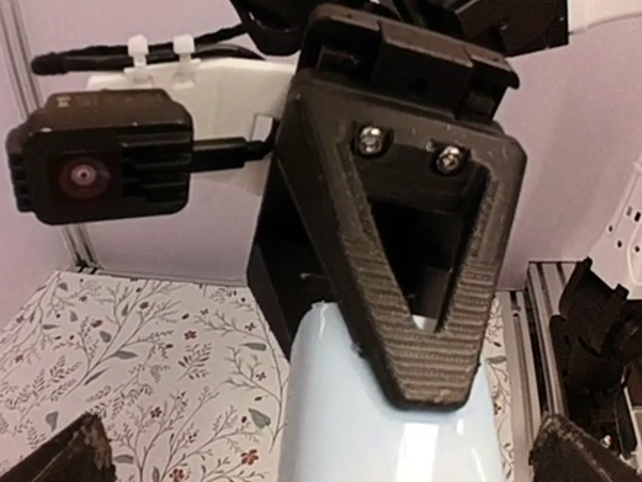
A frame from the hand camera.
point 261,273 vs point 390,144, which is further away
point 261,273
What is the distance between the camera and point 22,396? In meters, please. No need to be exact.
0.54
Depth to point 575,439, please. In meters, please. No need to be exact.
0.08
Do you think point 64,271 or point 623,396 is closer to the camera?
point 623,396
